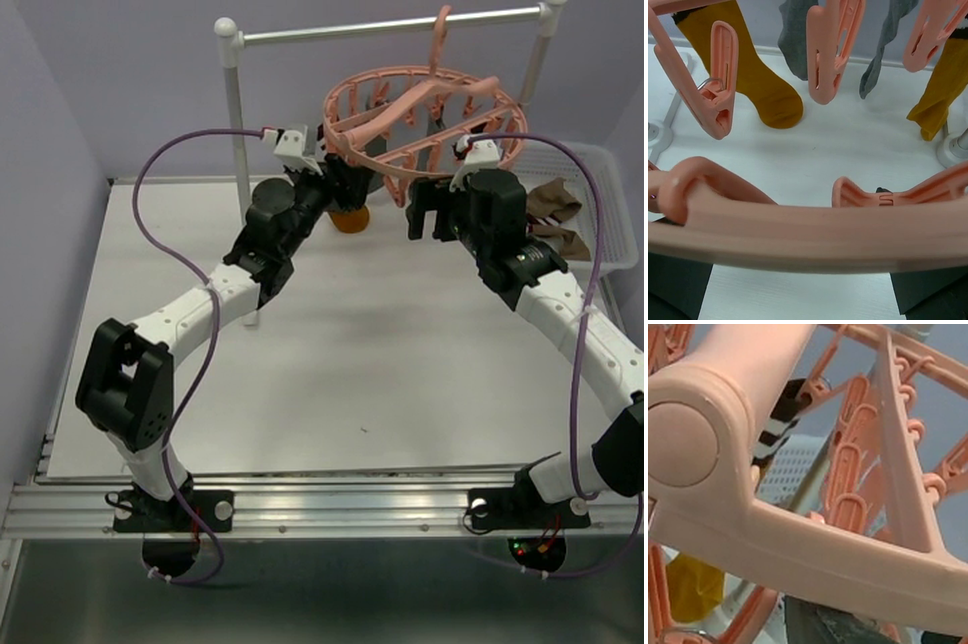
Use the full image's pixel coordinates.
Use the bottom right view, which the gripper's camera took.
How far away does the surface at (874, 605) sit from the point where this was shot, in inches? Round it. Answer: 5 inches
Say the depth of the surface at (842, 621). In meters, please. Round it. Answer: 0.11 meters
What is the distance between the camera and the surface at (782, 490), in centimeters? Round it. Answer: 80 centimeters
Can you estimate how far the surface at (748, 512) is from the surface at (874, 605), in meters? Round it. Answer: 0.03 meters
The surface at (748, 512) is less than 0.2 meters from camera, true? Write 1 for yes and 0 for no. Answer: 1
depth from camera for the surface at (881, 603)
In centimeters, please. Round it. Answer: 12 centimeters
